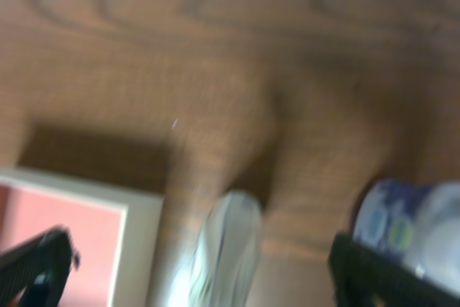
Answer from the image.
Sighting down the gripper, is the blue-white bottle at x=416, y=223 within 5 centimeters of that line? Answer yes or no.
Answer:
no
